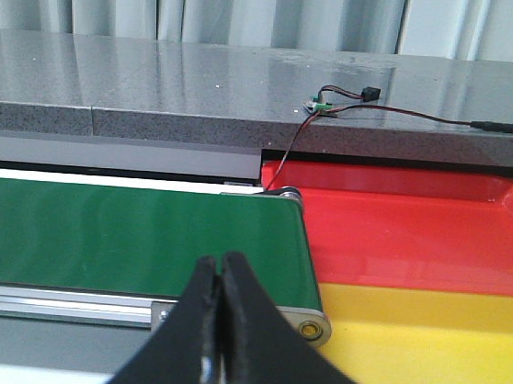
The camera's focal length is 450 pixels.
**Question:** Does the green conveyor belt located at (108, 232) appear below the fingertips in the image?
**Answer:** no

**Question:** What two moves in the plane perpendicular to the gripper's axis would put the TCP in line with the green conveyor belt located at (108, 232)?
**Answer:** 3.5 inches left; 4.2 inches down

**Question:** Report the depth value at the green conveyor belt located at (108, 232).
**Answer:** roughly 14.2 inches

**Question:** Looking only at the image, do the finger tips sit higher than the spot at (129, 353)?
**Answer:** yes

